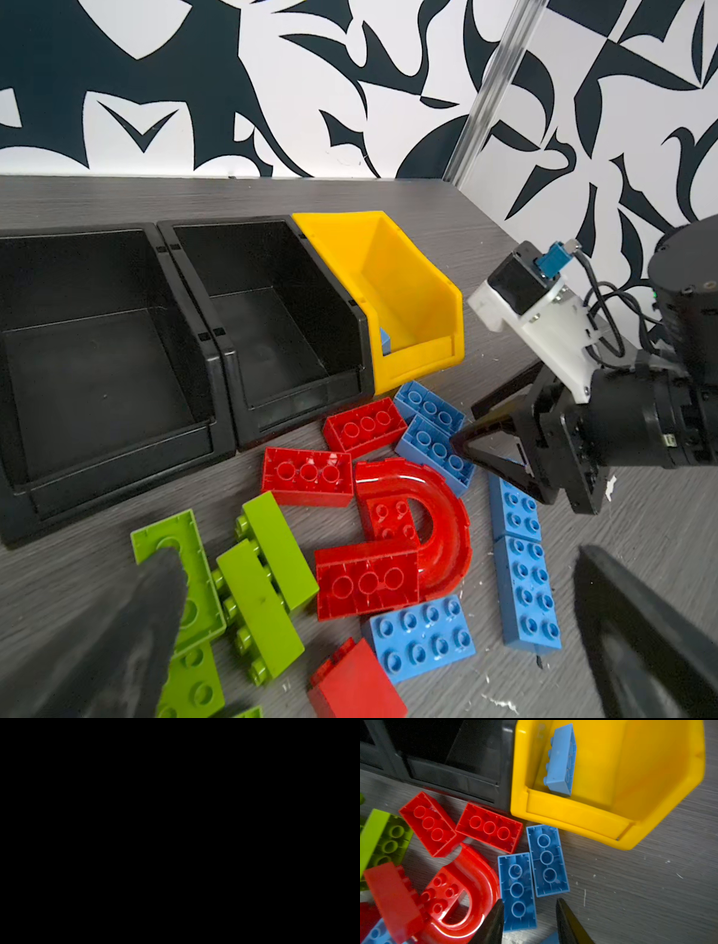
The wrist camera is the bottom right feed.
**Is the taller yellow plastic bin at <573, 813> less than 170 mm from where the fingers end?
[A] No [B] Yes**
[B] Yes

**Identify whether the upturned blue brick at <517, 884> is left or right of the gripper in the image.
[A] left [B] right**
[A] left

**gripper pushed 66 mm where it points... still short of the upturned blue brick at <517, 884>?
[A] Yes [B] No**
[B] No

